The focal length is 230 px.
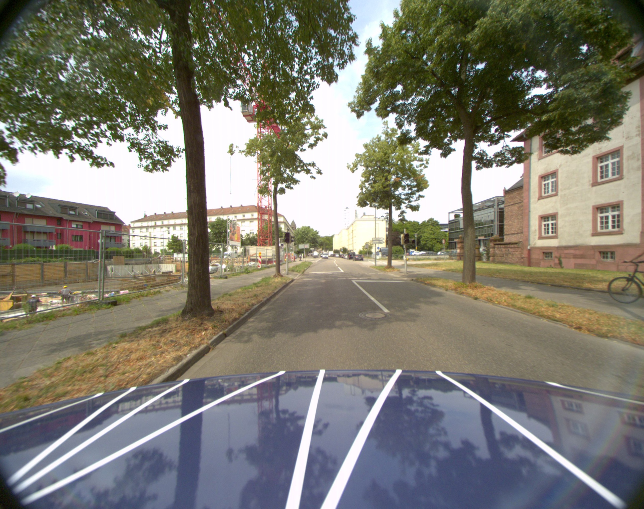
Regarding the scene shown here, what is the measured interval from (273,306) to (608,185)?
21705 millimetres

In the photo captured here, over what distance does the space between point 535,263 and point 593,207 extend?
575 cm

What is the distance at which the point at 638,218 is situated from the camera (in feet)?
42.6

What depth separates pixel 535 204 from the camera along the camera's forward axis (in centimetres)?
1928

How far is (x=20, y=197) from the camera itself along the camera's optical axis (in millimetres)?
43293

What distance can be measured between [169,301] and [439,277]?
504 inches

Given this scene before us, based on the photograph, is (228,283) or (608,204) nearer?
(228,283)

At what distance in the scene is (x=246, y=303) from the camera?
23.1 feet

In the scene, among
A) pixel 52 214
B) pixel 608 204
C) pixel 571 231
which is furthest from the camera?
pixel 52 214

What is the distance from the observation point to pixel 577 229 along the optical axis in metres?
16.1

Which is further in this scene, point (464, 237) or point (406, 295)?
point (464, 237)

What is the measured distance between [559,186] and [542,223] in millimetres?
3016

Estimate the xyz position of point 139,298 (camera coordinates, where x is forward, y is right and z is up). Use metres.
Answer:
(7.46, -6.06, -1.37)

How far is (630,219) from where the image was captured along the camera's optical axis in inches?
524

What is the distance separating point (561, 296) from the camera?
7.28 metres

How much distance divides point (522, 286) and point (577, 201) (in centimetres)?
1290

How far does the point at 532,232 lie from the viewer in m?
19.6

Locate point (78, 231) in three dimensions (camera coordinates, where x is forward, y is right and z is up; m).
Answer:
(47.71, -51.58, 5.48)

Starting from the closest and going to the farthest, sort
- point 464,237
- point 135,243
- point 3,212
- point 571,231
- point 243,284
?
1. point 135,243
2. point 464,237
3. point 243,284
4. point 571,231
5. point 3,212

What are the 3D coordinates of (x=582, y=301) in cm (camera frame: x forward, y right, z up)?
(665, 763, -131)

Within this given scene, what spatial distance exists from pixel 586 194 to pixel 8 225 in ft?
244

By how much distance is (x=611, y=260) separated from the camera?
14.3 metres

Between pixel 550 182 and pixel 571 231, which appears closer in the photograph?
pixel 571 231
